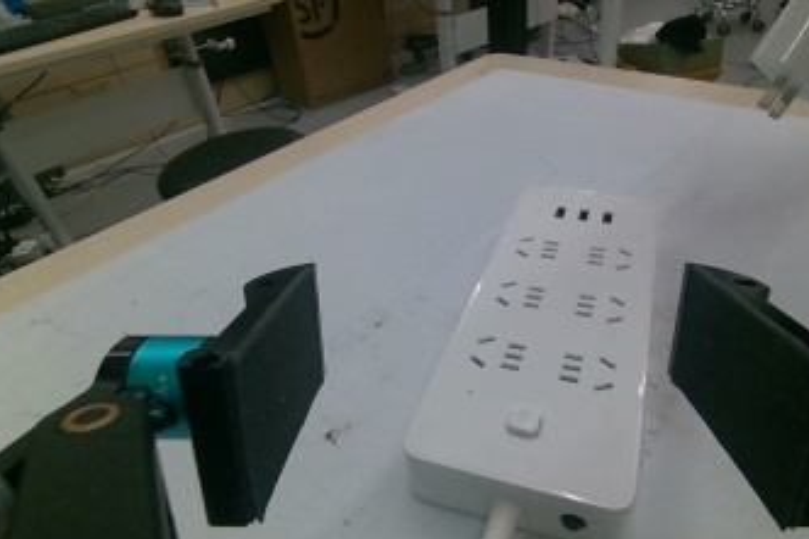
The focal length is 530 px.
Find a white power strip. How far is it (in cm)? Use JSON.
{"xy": [525, 432], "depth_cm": 20.0}
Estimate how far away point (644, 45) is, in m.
2.088
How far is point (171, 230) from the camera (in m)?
0.399
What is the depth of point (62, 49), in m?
1.106
